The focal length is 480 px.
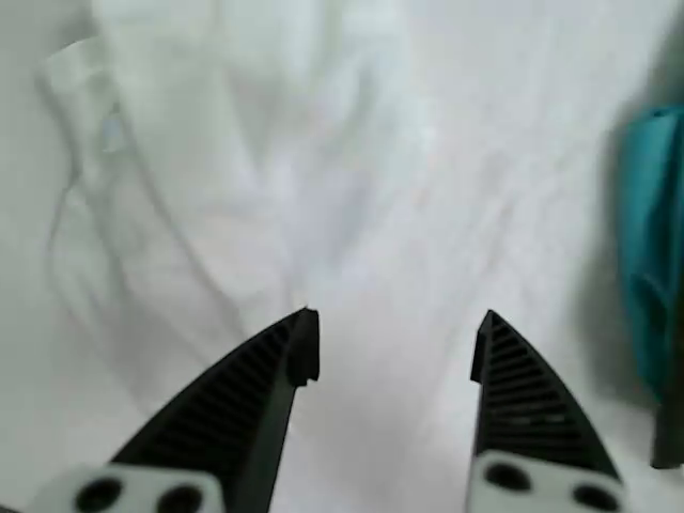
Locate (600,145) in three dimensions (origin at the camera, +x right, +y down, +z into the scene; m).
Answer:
(0.117, -0.050, 0.220)

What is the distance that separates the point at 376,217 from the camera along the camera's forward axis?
23.7cm

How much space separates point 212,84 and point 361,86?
0.231 ft

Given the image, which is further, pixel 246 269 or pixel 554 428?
pixel 246 269

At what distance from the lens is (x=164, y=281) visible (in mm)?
255

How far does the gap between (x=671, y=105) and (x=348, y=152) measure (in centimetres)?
14.4

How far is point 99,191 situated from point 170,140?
4.7 centimetres

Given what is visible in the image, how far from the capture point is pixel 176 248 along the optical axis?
0.25 meters

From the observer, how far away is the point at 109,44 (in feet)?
0.74

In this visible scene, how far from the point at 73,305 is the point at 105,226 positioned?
0.166 feet

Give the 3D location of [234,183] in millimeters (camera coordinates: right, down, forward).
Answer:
(-53, -36, 238)

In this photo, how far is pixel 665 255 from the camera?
217mm

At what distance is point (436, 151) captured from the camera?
0.744ft

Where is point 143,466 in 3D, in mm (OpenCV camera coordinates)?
(-32, 34, 79)

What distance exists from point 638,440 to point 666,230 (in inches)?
4.63

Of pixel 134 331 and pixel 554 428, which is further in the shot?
pixel 134 331

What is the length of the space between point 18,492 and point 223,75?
0.942 feet

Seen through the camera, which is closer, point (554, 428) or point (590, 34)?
point (554, 428)

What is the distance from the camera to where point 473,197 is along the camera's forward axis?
0.23 meters

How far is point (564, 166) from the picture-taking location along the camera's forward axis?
0.22m

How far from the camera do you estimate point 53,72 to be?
0.23 m
